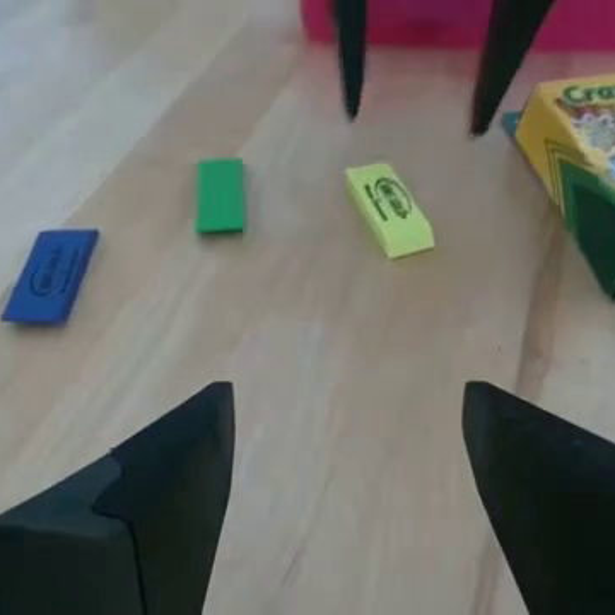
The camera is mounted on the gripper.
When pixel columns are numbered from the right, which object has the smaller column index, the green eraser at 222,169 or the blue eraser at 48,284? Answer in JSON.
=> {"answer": "the green eraser"}
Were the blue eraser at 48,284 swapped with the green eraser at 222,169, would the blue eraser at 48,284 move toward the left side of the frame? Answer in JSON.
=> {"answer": "no"}
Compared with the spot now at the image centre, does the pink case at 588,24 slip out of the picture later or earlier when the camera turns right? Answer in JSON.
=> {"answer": "later"}
